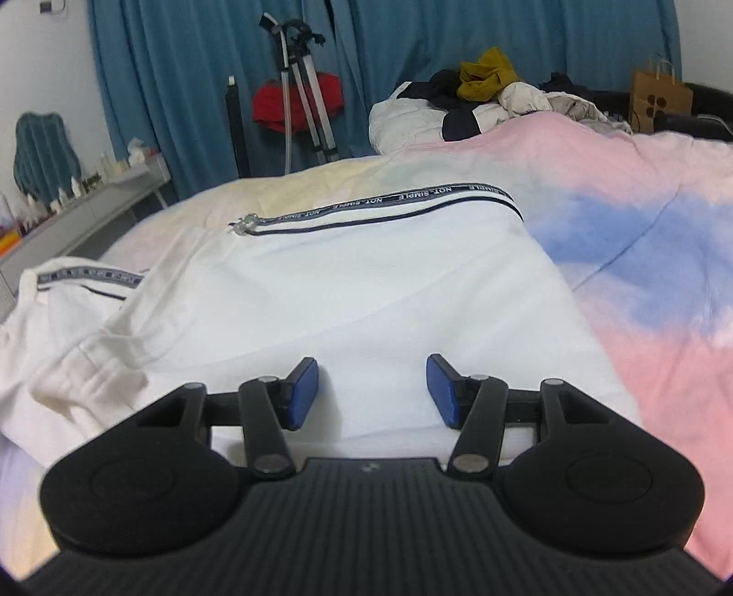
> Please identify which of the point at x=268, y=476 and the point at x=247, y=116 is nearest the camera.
point at x=268, y=476
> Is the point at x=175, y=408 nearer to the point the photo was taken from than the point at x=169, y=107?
yes
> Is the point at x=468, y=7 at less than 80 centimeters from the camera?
no
